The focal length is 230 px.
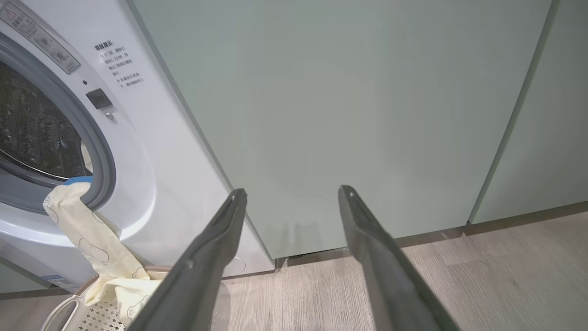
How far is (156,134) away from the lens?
283 mm

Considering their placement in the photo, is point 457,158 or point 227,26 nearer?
point 227,26

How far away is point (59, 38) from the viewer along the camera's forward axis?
22.3 cm

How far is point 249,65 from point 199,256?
0.715ft

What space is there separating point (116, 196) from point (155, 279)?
22.8 cm

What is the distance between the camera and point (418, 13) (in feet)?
0.714

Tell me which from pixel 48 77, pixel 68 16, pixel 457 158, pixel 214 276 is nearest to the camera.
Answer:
pixel 214 276

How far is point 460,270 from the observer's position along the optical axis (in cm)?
47.1

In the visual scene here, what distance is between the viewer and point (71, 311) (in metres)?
0.443

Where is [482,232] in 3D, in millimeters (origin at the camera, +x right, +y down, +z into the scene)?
(454, 160, 522)

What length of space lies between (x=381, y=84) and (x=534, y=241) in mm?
558

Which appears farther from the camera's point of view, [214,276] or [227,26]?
[227,26]

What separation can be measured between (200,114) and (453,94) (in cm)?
31.4

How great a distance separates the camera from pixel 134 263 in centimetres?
46.4

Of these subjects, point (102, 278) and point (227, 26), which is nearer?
point (227, 26)

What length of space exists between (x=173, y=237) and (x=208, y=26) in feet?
1.229

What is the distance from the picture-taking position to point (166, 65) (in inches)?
9.18

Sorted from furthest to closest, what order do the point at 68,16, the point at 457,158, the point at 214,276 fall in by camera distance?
the point at 457,158
the point at 68,16
the point at 214,276

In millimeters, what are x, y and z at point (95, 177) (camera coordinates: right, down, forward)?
(-314, 18, 345)

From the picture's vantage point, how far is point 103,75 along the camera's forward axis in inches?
9.18

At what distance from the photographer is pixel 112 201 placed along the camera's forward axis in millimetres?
385

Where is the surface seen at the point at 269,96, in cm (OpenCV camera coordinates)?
(-2.7, -8.1, 26.2)

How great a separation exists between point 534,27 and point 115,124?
52.1 centimetres
